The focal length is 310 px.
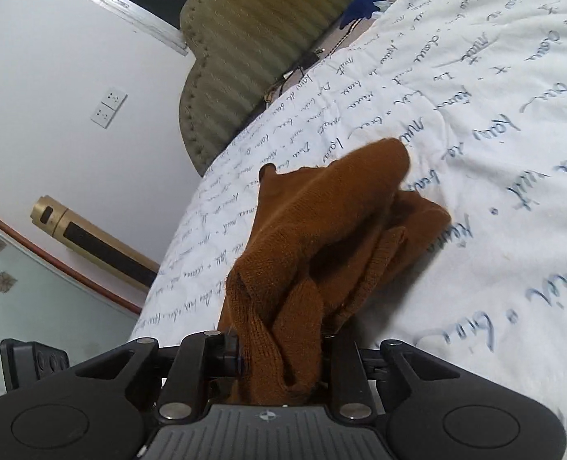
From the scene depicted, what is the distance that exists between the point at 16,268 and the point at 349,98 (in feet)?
5.160

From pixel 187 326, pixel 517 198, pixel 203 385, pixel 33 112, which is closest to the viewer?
pixel 203 385

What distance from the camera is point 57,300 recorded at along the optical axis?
114.0cm

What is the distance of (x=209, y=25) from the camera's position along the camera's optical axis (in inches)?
42.30

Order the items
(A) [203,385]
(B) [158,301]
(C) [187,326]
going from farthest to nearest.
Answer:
(B) [158,301] > (C) [187,326] > (A) [203,385]

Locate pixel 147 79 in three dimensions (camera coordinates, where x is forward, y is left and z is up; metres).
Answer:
(1.109, 0.568, 0.657)

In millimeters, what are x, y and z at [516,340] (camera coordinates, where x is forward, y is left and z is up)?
(100, -105, -47)

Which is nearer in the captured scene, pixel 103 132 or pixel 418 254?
pixel 418 254

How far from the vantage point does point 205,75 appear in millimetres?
1149

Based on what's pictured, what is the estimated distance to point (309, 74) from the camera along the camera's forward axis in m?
0.510

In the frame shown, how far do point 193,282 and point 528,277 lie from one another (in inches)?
16.02

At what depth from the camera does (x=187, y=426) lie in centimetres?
4.8

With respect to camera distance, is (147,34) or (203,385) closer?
(203,385)

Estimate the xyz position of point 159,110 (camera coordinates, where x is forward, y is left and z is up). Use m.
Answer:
(1.168, 0.522, 0.521)

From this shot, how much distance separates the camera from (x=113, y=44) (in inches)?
39.27

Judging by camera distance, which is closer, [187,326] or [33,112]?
[187,326]

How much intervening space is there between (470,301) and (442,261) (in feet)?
0.097

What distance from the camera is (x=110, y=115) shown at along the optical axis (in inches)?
43.15

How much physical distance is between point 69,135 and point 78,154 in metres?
0.103

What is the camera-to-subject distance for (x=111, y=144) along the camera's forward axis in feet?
3.719

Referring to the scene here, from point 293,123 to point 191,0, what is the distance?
1075 millimetres

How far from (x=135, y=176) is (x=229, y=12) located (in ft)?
2.737

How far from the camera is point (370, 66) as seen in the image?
35.7 cm
